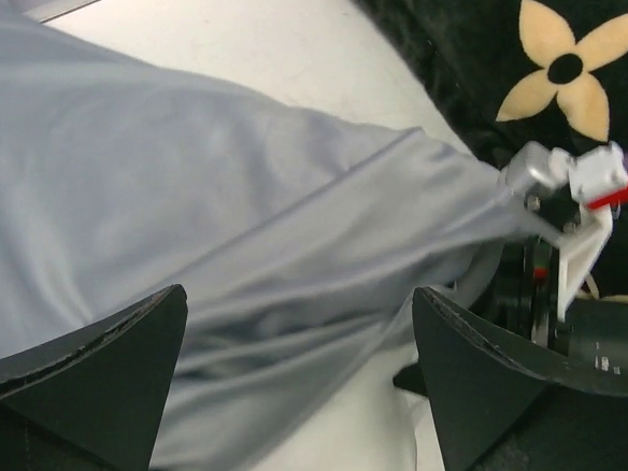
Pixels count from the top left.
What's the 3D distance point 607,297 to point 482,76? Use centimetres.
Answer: 27.0 cm
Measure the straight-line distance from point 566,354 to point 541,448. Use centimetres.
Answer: 15.4 cm
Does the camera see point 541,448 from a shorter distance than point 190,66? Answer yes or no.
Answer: yes
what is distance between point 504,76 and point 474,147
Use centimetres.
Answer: 9.2 cm
